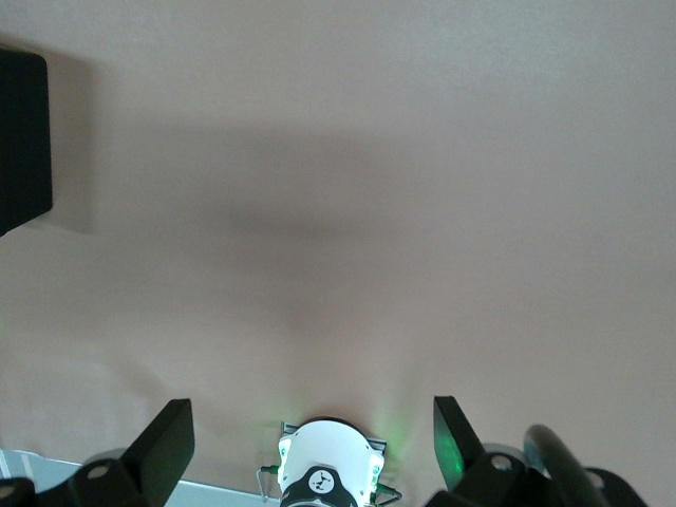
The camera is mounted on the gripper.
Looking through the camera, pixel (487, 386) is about 62.8 cm away.
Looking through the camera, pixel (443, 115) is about 49.2 cm away.
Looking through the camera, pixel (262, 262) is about 60.5 cm away.
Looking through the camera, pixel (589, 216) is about 51.0 cm away.
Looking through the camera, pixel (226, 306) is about 64.7 cm away.
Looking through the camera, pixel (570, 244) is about 52.7 cm away.
